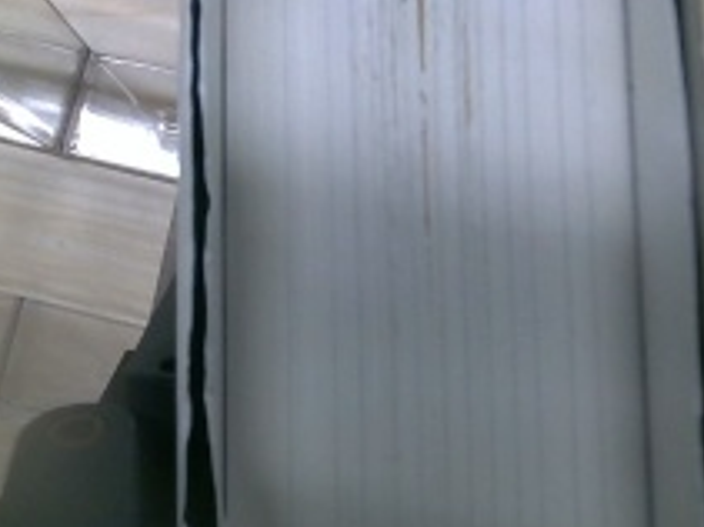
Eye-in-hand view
Q: Does the gap between the lens and the spot at pixel (588, 148) exceed 8 centimeters?
a) Yes b) No
A: b
Q: Say the depth of the spot at pixel (605, 101).
a) 7 centimeters b) 3 centimeters
A: a
Q: what depth is the spot at pixel (255, 425) at
a) 11 centimeters b) 6 centimeters
A: b
